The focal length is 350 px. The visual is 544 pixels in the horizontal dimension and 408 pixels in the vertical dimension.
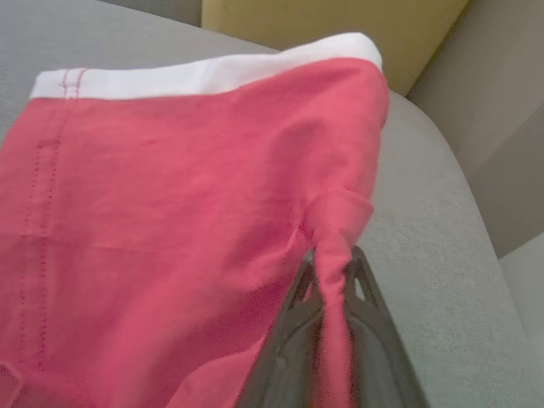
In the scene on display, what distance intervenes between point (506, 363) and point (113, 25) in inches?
16.70

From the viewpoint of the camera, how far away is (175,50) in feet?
1.075

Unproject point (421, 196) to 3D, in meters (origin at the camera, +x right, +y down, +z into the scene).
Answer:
(0.144, -0.008, 0.320)

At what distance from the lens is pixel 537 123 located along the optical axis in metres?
0.336

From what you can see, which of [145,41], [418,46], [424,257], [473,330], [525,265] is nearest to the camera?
[473,330]

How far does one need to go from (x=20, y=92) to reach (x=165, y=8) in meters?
0.317

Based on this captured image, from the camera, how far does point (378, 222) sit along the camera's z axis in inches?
11.03

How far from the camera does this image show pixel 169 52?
32.2cm

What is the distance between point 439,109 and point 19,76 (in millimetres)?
448

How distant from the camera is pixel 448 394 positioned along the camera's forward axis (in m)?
0.208

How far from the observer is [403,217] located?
0.294 meters

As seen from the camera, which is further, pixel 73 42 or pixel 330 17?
pixel 330 17

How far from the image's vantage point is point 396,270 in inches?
10.14

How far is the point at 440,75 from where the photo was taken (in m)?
0.461

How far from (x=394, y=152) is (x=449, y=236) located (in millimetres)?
104

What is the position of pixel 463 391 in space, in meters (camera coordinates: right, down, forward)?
(0.131, 0.129, 0.213)

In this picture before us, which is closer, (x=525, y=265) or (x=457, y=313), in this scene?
(x=457, y=313)

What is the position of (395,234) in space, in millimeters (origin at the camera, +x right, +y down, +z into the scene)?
(103, 25, 279)

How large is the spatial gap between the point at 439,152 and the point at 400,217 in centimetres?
13.9

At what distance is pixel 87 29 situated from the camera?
31.0cm

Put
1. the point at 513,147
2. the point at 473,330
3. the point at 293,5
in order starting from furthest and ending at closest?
the point at 293,5 > the point at 513,147 > the point at 473,330

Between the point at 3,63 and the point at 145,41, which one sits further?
the point at 145,41

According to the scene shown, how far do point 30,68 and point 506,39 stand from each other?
44.8cm
